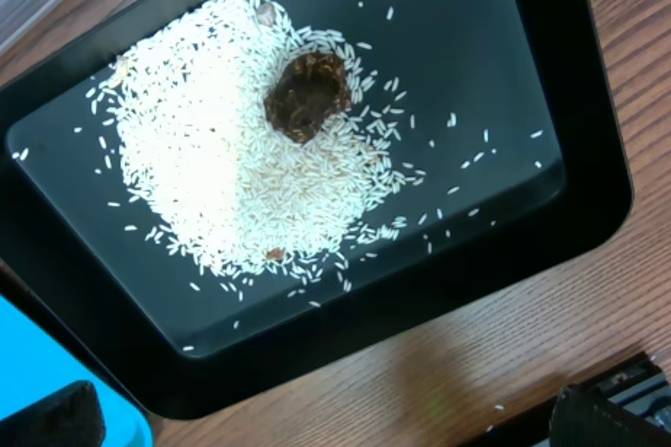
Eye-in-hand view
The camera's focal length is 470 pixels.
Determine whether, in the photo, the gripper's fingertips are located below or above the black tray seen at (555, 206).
below
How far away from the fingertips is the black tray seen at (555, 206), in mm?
approx 209 millimetres
